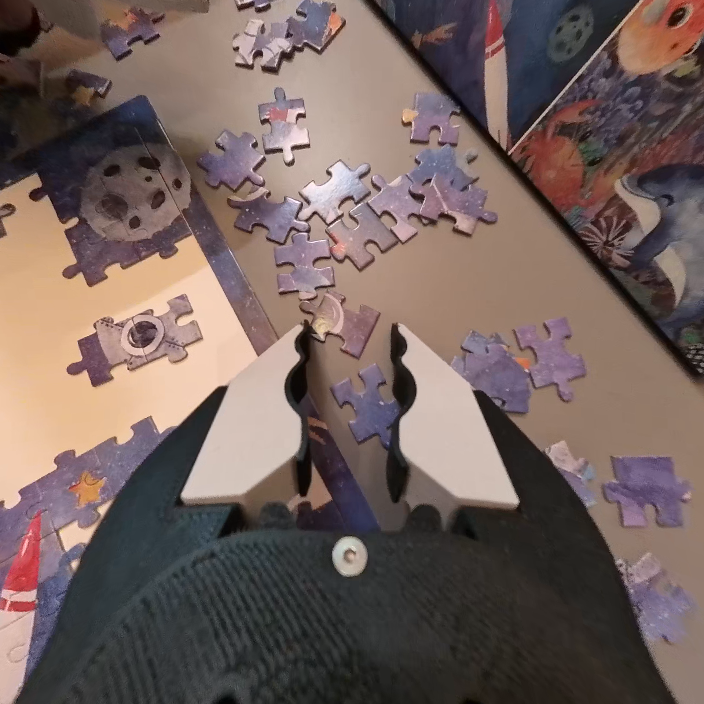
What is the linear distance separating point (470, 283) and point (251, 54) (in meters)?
0.193

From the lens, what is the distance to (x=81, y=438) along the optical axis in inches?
6.04

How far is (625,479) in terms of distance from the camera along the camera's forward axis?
0.142 metres

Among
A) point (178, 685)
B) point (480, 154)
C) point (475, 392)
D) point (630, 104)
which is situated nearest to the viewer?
point (178, 685)

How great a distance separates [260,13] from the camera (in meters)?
0.187

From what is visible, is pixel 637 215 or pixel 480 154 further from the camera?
pixel 480 154

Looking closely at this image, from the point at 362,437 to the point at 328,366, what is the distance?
0.132 feet

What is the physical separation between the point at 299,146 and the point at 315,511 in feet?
0.658

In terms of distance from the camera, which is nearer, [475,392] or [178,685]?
[178,685]

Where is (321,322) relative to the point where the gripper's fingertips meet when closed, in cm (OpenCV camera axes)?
(-1.7, -0.1, 0.6)

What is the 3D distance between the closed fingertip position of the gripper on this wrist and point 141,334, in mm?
114

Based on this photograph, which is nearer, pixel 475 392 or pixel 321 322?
pixel 475 392

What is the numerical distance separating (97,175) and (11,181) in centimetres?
5.2

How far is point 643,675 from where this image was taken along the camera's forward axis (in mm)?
41

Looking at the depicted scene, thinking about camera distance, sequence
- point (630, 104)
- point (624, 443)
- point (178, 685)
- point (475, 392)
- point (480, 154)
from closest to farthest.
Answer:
point (178, 685) → point (475, 392) → point (630, 104) → point (624, 443) → point (480, 154)

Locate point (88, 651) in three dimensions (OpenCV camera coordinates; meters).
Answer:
(-0.038, 0.043, 0.042)

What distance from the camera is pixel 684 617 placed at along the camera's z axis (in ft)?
0.437

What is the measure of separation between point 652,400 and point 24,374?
326 millimetres

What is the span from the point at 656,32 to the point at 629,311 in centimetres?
11.3

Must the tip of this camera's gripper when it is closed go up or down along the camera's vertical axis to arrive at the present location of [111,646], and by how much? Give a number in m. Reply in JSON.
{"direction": "down", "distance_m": 0.055}

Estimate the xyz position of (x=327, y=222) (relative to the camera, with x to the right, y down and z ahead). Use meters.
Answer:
(-0.013, -0.073, 0.166)

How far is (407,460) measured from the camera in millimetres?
70

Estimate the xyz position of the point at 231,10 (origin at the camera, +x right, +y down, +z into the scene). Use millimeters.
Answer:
(-77, -218, 188)

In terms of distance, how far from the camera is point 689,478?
5.57 inches

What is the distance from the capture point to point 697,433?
14.4 centimetres

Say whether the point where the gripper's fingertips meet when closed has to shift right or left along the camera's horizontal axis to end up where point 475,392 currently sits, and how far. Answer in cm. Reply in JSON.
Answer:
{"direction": "right", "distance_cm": 3.8}

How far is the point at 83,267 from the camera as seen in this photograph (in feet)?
0.545
